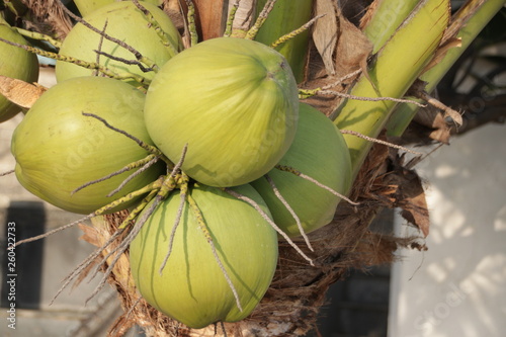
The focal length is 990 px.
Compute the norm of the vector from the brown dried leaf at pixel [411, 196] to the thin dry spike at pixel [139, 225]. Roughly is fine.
I'd say 0.57 m.

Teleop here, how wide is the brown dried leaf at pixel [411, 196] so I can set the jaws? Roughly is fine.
I'd put it at 0.05 m.

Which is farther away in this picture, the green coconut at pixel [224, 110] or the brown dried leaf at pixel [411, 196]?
It would be the brown dried leaf.

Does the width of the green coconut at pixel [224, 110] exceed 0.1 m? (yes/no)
yes

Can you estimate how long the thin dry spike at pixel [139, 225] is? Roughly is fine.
Probably 0.21 m.

